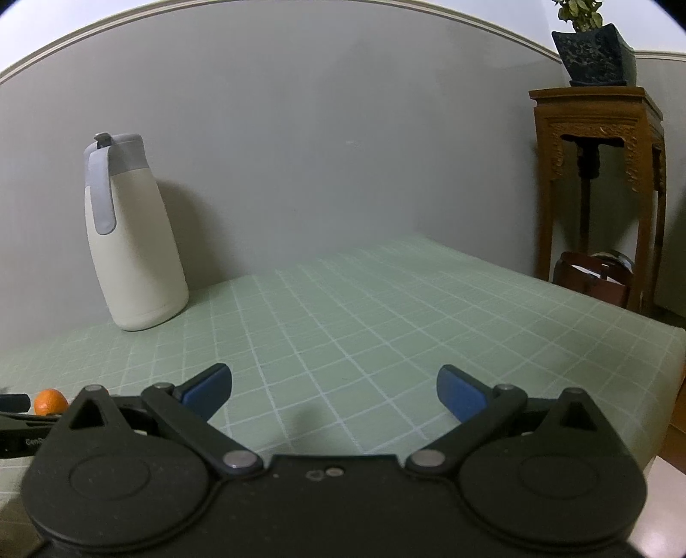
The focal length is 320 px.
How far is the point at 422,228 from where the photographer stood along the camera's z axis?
643 millimetres

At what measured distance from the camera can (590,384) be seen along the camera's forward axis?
17.0cm

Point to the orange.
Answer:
(50, 401)

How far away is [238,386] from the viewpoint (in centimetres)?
25.0

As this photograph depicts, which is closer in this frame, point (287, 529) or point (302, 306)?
point (287, 529)

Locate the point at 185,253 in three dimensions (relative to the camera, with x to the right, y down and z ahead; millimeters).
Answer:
(-252, -65, 492)

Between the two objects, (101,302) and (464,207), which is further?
(464,207)

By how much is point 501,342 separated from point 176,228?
19.26 inches

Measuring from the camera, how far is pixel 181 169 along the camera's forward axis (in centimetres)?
45.0

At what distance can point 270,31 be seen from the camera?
1.376 feet

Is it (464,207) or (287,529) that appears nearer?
(287,529)

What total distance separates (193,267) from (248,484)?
1.681ft

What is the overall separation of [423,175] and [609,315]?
1.528 ft

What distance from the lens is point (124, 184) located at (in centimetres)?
31.6

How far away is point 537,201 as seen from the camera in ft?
2.518

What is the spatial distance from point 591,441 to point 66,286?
657 millimetres

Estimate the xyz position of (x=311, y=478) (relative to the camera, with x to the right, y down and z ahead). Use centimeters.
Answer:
(-0.5, 3.5, 5.2)

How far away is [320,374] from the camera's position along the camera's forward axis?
0.253 metres
